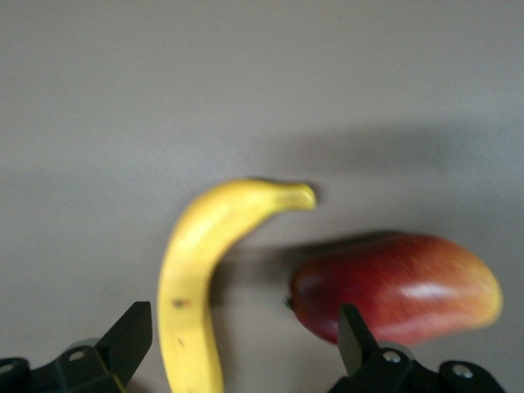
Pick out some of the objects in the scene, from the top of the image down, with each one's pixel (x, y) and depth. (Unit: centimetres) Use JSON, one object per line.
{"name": "yellow banana", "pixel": [223, 214], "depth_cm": 20.0}
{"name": "red mango", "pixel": [408, 289], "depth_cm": 16.8}

